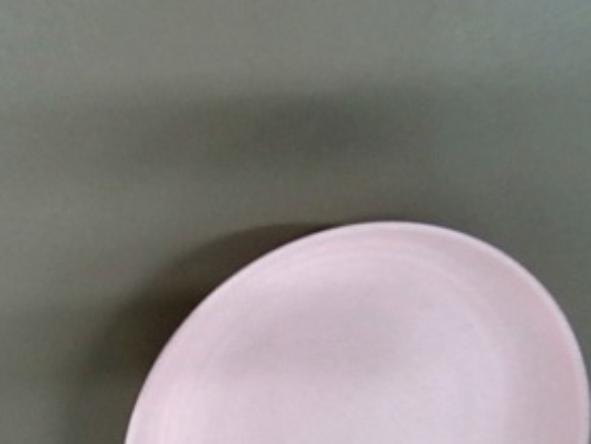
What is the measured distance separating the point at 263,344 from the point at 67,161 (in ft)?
0.357

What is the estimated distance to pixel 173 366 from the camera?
1.040 feet

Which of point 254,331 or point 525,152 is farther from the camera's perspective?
point 525,152

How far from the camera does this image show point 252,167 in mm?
328

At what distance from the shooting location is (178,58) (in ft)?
1.023

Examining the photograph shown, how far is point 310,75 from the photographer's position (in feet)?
1.076

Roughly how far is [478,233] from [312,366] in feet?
0.299

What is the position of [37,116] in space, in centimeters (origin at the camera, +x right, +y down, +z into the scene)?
(-9.6, -3.9, 30.0)

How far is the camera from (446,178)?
0.354 metres

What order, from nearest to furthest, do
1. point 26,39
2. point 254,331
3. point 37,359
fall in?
point 26,39
point 37,359
point 254,331

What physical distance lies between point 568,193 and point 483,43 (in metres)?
0.077

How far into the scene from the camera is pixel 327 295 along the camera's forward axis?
344 millimetres

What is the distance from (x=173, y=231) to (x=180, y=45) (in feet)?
0.235

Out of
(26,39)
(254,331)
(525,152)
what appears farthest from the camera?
(525,152)

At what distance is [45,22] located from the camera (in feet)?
0.968

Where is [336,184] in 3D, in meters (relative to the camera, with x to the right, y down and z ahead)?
(0.016, -0.015, 0.340)

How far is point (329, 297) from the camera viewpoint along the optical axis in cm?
34.5

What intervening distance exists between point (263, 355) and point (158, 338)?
0.143ft

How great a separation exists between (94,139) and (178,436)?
0.410ft

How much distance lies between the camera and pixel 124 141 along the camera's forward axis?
312 mm

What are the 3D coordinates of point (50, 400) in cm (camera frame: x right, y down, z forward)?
(-9.8, 7.1, 32.1)

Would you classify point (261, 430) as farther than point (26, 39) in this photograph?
Yes
